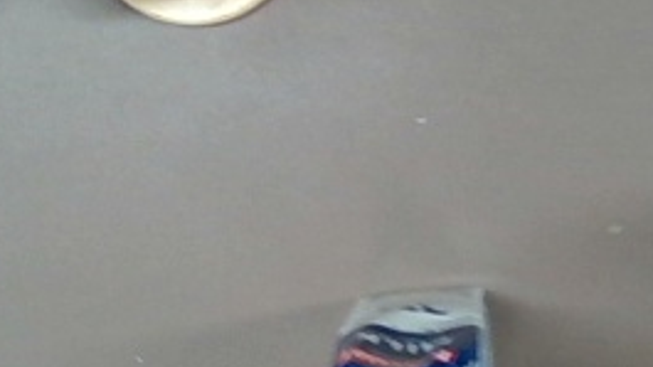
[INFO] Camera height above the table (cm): 57.0
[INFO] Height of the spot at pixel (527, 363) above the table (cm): 0.0
